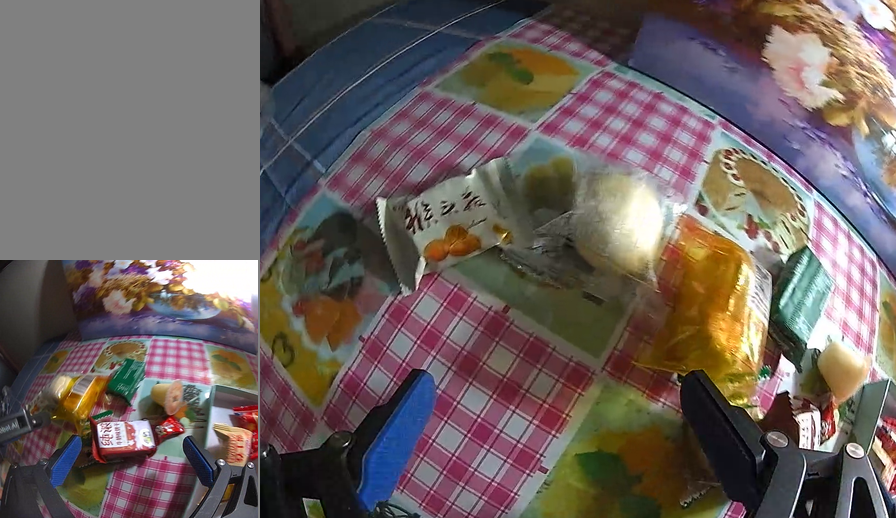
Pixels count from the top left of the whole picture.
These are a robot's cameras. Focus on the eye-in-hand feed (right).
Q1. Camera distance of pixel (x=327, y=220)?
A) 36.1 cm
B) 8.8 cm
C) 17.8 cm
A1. C) 17.8 cm

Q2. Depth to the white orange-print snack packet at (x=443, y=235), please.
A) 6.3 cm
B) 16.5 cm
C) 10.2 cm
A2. B) 16.5 cm

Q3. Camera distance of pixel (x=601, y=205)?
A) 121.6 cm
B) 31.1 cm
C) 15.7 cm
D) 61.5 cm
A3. C) 15.7 cm

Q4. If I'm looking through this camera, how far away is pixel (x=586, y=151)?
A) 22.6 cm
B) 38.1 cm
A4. A) 22.6 cm

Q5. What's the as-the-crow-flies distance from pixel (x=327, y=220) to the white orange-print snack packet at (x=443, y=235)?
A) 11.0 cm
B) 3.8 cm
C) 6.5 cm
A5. A) 11.0 cm

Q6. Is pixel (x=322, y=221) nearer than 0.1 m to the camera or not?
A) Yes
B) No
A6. B) No

